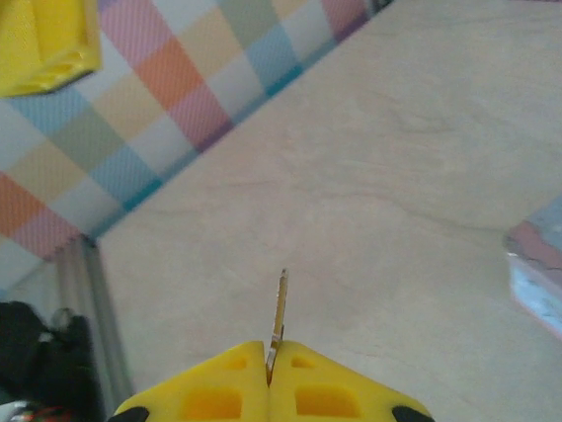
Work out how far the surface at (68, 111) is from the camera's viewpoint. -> The camera is 59.9 centimeters from the surface at (68, 111).
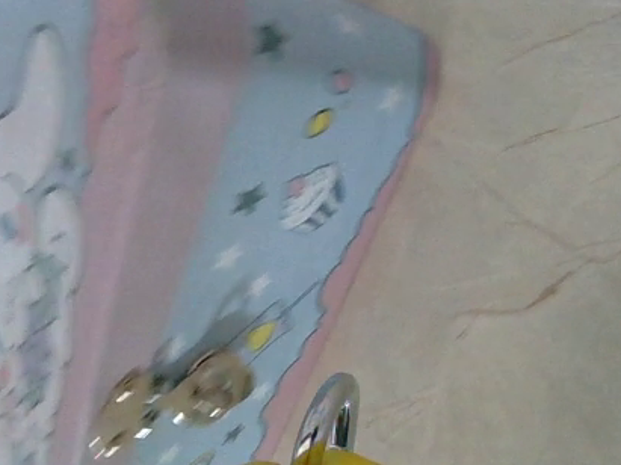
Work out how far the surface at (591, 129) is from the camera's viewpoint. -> The camera is 11.5 centimeters from the surface at (591, 129).
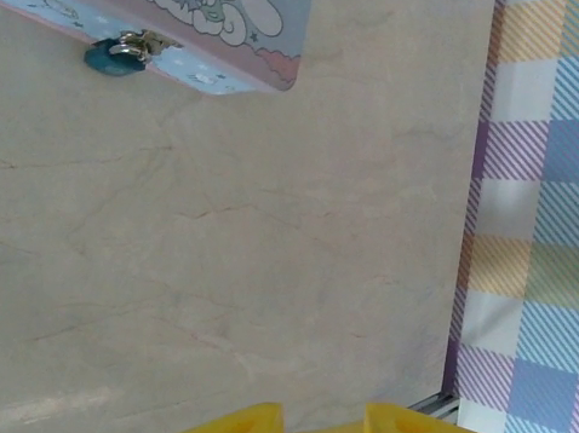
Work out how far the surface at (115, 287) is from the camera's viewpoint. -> The camera is 31.3 centimeters from the surface at (115, 287).
